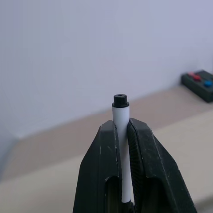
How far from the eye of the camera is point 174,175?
2.42 inches

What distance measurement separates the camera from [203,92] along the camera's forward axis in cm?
51.8

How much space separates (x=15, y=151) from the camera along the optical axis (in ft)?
1.738

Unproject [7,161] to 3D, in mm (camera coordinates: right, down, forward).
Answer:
(-285, 159, 494)

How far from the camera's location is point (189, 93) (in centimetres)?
57.2

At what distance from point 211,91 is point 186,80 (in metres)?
0.112

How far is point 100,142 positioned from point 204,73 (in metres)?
0.613

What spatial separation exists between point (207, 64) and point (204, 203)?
0.520 meters

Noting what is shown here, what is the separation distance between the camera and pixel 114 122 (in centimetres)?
9.6

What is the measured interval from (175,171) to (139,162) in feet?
0.043

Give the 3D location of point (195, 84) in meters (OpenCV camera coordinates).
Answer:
(0.284, -0.068, 0.549)

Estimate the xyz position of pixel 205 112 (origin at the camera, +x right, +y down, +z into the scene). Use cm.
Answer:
(27.2, 1.6, 47.4)

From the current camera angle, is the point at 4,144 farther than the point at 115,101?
Yes

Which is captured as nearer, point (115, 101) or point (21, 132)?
point (115, 101)

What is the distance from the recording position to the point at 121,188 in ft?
0.211

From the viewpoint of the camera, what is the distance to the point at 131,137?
0.275 feet

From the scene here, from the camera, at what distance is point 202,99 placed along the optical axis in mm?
531

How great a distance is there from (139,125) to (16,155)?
1.729 ft

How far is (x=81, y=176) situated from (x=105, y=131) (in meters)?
0.027

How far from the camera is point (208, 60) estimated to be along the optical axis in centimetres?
62.4
